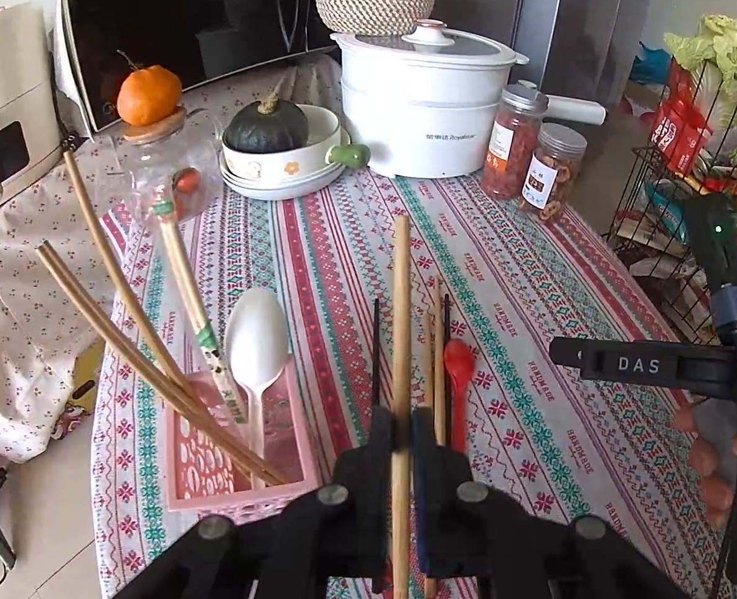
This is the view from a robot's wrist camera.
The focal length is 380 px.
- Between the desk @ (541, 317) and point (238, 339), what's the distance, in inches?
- 11.0 in
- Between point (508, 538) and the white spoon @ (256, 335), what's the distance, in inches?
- 6.0 in
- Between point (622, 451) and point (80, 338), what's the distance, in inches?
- 29.1 in
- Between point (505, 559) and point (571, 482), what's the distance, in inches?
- 9.3 in
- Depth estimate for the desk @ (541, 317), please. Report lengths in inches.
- 13.5 in
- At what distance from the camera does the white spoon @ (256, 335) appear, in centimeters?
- 18.4 cm
